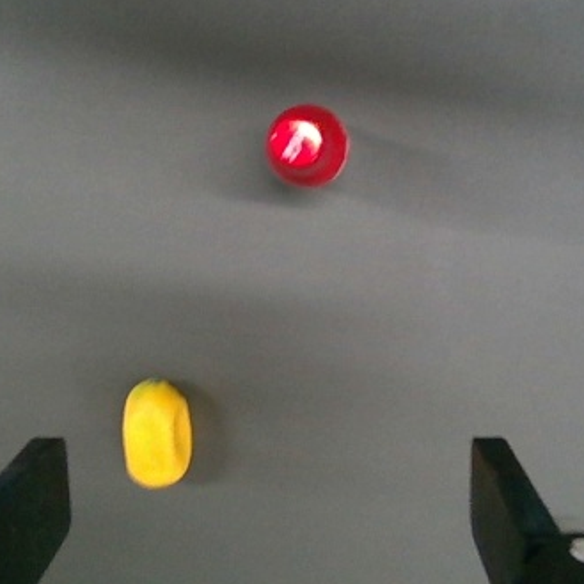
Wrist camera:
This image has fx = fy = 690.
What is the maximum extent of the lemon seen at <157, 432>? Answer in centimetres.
8.2 cm
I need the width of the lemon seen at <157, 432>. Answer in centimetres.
5.2 cm
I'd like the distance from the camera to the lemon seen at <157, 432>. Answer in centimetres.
50.4 cm
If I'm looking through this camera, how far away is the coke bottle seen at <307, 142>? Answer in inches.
14.9 in
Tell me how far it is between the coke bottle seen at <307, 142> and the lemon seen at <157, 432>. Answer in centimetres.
26.2 cm
